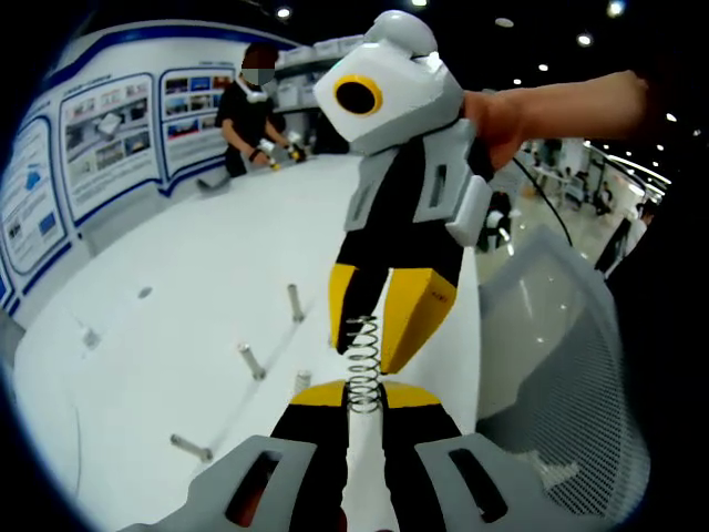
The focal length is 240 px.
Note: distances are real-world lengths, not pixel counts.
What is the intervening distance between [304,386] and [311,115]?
3.22m

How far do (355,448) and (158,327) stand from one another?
344 mm

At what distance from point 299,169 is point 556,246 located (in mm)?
1265

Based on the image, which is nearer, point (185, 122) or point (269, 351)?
point (269, 351)

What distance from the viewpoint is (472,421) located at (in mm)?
191

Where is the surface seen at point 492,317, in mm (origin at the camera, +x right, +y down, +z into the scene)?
(213, 73, 326)

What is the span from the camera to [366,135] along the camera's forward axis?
0.414 feet

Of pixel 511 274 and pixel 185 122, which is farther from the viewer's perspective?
pixel 185 122

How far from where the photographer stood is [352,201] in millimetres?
148

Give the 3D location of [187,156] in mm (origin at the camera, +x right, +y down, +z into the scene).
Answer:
(-1630, -1096, 1612)

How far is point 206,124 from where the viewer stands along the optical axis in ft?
5.42

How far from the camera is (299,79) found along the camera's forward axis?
221.3 centimetres

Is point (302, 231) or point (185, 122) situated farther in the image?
point (185, 122)

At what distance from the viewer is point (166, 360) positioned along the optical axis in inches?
9.01

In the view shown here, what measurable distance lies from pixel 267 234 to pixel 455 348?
465 millimetres

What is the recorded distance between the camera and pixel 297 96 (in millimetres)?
2023

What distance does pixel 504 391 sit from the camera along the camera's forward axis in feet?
0.74

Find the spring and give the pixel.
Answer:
(360,367)
